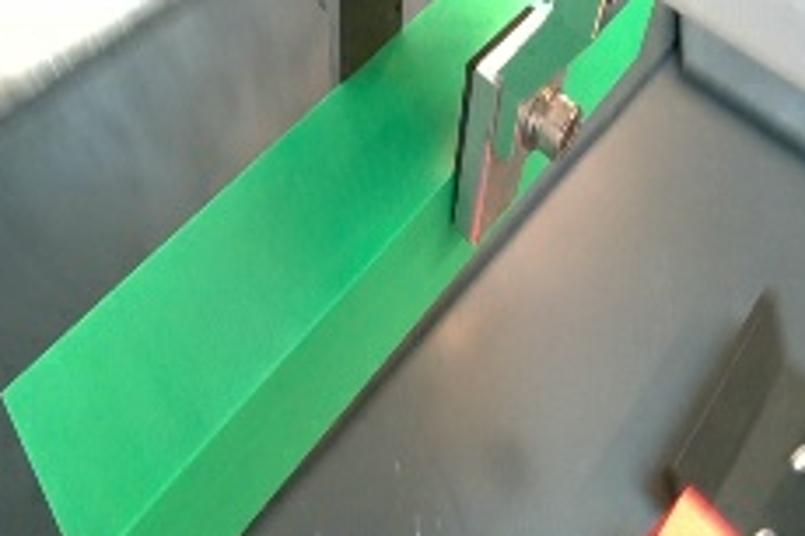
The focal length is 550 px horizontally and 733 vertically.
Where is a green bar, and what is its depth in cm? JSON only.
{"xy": [166, 418], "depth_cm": 11.6}
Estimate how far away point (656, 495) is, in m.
0.32
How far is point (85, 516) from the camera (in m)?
0.11
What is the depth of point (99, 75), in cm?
27.6
